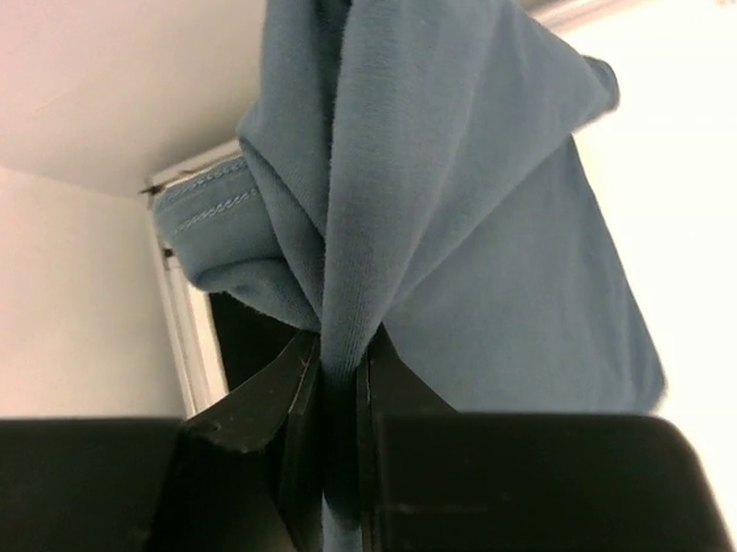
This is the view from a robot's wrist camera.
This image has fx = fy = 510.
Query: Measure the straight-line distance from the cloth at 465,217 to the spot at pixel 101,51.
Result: ~11.3in
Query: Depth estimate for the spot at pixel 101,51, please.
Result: ~12.6in
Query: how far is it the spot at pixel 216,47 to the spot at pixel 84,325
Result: ~11.0in
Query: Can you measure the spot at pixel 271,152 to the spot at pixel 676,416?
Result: ~12.0in
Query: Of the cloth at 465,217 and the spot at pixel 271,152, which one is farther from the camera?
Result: The cloth at 465,217
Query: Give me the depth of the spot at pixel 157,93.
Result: ~14.8in
